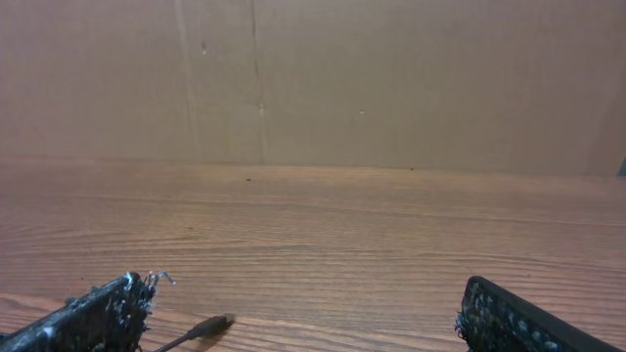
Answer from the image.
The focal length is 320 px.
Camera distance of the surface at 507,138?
57.7 cm

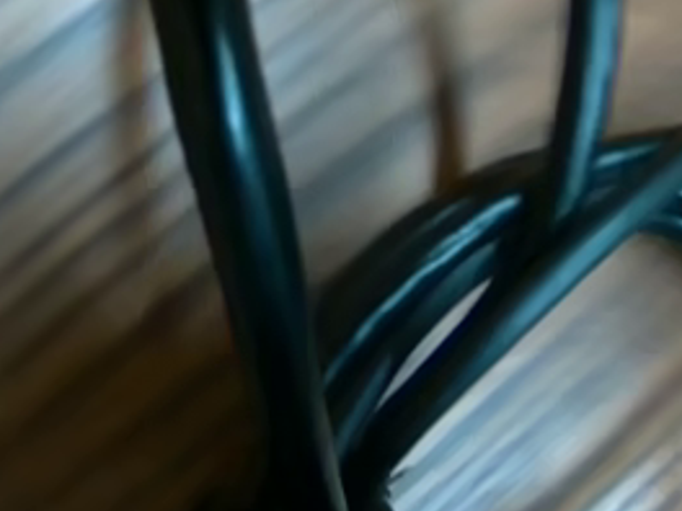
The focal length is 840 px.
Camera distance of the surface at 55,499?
9.5 cm

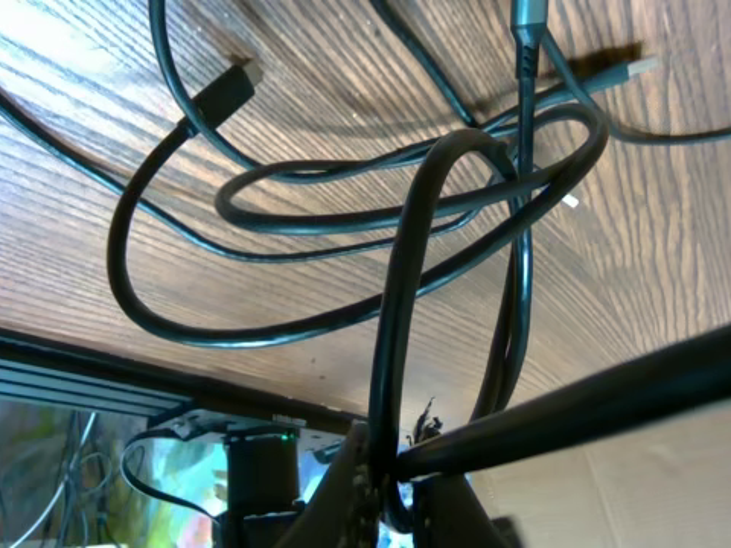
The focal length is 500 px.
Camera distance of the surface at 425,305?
35.1 cm

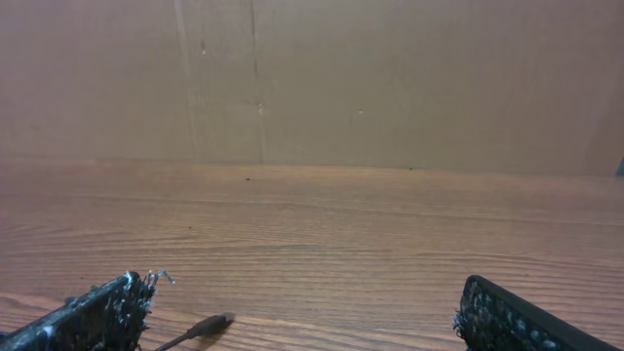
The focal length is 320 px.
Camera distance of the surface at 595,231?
42.2 cm

